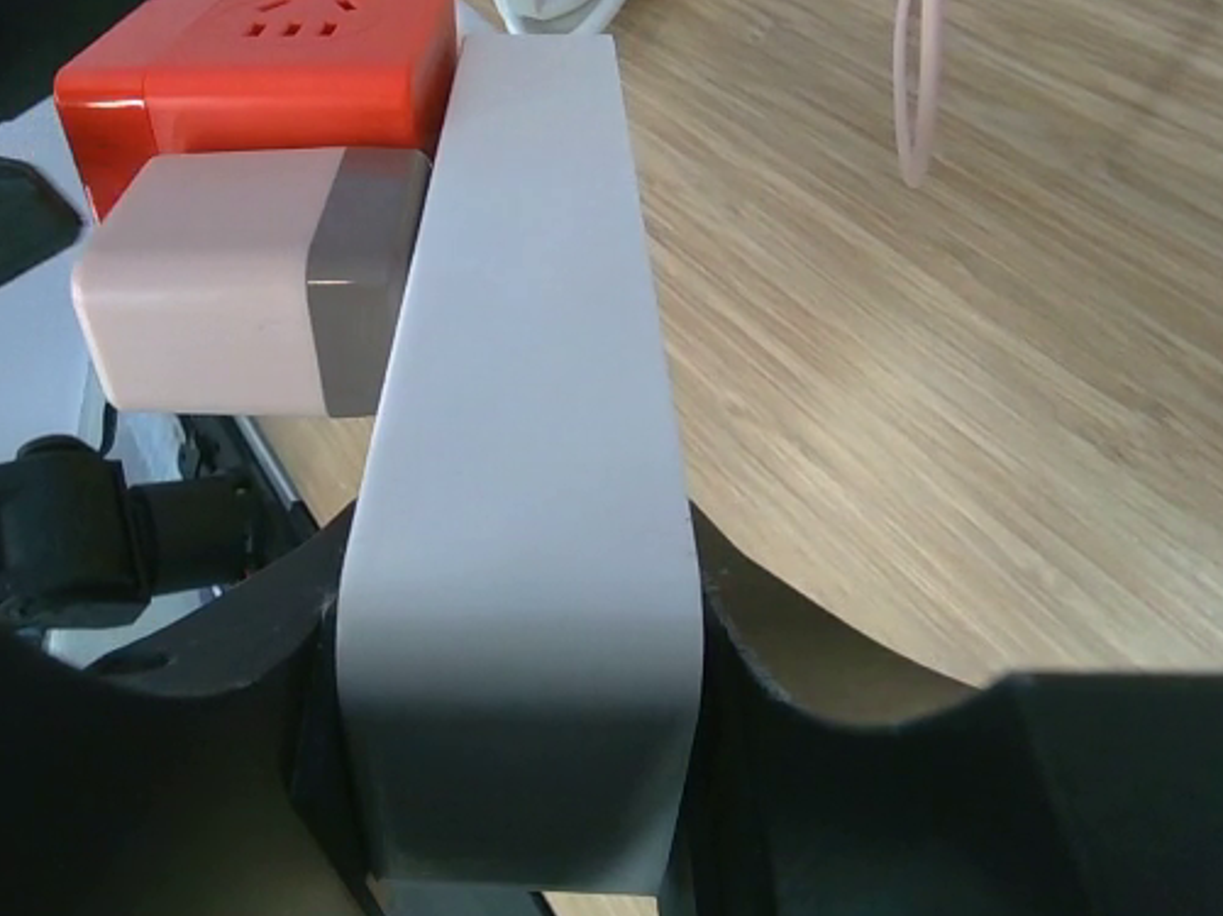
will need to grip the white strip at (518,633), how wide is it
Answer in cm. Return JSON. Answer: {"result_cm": 3.1}
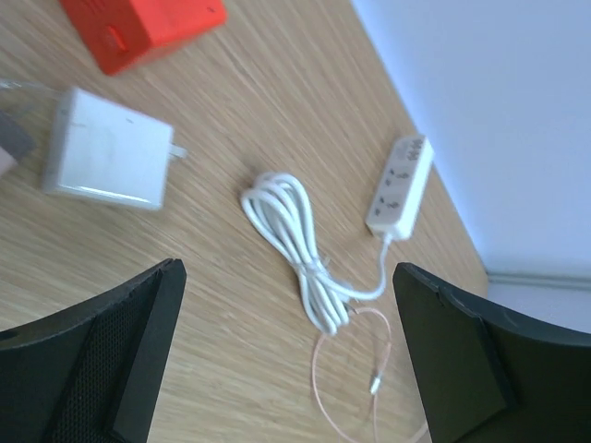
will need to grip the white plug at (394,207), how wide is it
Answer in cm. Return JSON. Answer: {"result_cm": 5.6}
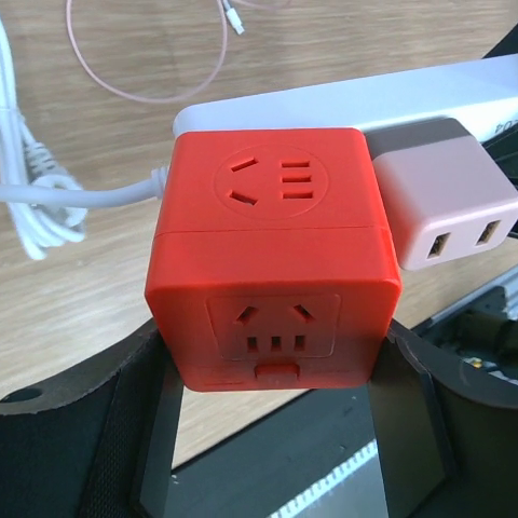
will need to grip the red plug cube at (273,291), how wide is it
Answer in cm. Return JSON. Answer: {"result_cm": 5.6}
